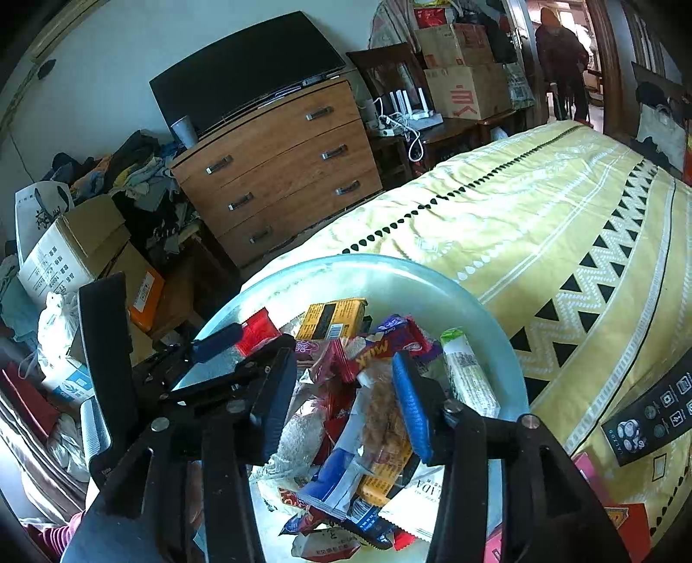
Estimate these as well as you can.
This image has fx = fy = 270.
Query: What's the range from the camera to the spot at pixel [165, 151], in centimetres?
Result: 83.3cm
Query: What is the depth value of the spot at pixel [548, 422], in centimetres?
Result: 20.0cm
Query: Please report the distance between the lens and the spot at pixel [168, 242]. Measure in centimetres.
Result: 86.1cm
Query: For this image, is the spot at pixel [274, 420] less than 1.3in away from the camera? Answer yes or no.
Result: no
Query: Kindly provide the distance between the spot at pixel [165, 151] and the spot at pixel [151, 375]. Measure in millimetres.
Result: 1141mm
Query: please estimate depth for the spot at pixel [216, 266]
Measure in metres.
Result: 1.035m
